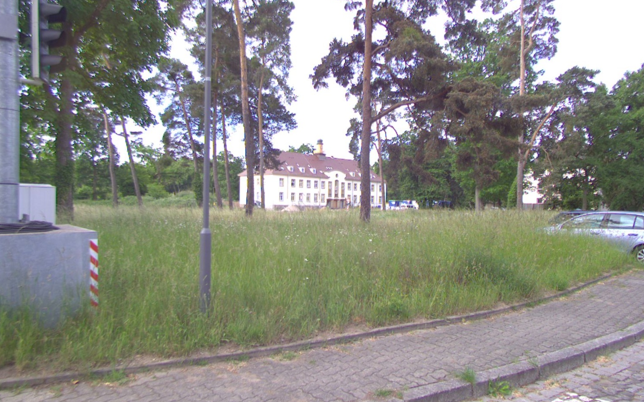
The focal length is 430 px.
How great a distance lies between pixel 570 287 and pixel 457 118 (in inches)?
427

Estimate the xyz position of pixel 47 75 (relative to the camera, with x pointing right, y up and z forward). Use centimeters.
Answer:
(-291, 128, 459)

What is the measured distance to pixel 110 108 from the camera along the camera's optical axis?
16490mm

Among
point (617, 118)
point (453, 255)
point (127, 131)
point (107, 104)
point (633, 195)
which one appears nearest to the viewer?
point (453, 255)

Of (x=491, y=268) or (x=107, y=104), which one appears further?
(x=107, y=104)

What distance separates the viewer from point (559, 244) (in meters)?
8.98

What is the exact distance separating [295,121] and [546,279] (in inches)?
1944

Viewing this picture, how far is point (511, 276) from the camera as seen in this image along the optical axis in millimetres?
6707

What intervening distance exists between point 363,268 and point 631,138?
71.3 m

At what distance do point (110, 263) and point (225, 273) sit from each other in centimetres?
165

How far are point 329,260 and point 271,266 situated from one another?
0.92 m

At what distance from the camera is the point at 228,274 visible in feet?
20.1

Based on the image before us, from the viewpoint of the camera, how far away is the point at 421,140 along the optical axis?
1994 centimetres

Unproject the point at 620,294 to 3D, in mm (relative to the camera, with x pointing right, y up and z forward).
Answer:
(4998, -1510, 7267)

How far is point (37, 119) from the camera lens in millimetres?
16666

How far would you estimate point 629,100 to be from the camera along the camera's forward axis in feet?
239

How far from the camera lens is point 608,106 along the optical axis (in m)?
54.5

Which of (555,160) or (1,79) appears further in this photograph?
(555,160)

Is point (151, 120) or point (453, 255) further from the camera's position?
point (151, 120)

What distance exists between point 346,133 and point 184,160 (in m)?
24.9

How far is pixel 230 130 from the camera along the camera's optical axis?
56.4 meters

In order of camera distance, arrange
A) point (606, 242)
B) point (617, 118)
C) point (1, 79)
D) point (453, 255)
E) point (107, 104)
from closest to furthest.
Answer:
point (1, 79), point (453, 255), point (606, 242), point (107, 104), point (617, 118)

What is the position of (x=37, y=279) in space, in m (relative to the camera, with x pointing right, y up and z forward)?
(-2.62, -0.69, 3.95)
